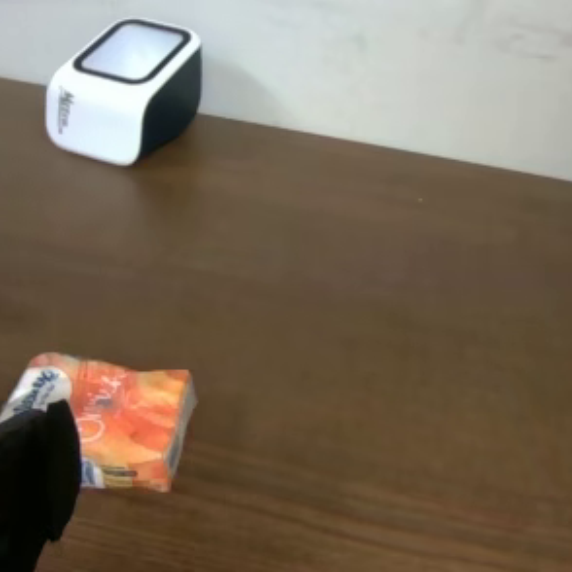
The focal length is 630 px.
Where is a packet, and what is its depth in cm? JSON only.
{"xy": [133, 405], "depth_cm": 27.6}
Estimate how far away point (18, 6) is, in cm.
61.4
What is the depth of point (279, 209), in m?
0.496
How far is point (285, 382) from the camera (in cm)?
33.7
